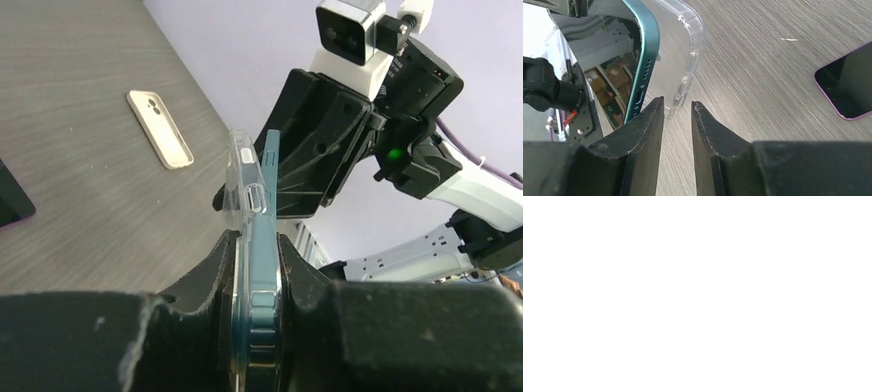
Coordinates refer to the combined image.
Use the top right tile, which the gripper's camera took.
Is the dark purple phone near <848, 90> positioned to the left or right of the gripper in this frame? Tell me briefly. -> Right, I think.
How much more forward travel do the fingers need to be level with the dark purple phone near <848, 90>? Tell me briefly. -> Close to 3 inches.
